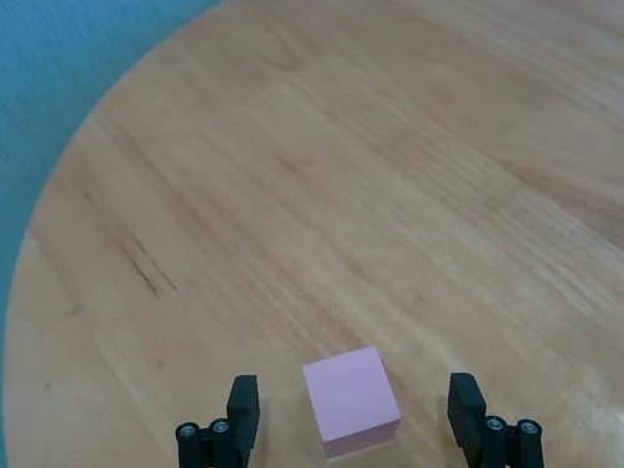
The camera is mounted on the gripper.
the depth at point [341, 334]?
The camera sees point [341, 334] at a depth of 0.220 metres.
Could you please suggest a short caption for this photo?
Gripper poised around a small cube
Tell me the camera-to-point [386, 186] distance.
Point [386, 186] lies at roughly 0.271 metres from the camera.
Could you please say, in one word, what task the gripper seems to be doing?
Grasping
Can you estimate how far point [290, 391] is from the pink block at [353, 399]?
The distance of the pink block at [353, 399] from point [290, 391] is about 0.042 metres.
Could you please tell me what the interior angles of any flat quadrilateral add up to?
The interior angles of a flat quadrilateral add up to 360 degrees.
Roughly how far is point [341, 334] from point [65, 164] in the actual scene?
The segment joining point [341, 334] and point [65, 164] has a length of 0.199 metres.
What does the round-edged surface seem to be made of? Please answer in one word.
Wood
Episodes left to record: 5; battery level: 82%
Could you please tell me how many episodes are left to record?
5 episodes
